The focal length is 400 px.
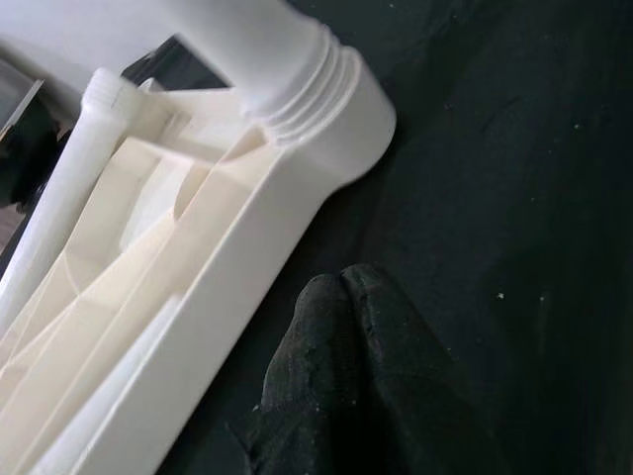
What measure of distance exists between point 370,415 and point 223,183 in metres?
0.160

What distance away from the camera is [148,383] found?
0.159m

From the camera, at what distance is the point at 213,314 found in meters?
0.172

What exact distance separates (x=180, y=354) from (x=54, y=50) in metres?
0.861

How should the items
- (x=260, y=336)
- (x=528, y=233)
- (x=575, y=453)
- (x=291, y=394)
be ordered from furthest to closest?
(x=260, y=336) > (x=528, y=233) > (x=575, y=453) > (x=291, y=394)

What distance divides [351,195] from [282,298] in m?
0.060

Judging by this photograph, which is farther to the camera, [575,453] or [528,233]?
[528,233]

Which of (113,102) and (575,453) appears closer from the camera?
(575,453)

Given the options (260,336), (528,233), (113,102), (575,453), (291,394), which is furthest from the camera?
(113,102)

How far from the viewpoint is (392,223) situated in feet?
0.580

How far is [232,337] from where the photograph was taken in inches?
7.14

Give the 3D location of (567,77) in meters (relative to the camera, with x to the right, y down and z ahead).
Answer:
(0.097, -0.063, 0.158)

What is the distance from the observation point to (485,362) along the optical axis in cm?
12.8

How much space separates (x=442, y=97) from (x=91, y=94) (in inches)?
12.27

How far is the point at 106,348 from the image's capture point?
0.199m

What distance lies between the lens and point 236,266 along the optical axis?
173 mm

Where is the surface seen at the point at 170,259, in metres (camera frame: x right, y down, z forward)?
(-0.074, 0.011, 0.199)

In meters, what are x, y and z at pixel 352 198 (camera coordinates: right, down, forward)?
(0.016, -0.019, 0.198)

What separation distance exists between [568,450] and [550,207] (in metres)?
0.075

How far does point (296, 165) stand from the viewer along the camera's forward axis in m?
0.171

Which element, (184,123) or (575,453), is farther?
(184,123)

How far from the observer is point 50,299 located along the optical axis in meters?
0.311

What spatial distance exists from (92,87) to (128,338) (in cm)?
26.3
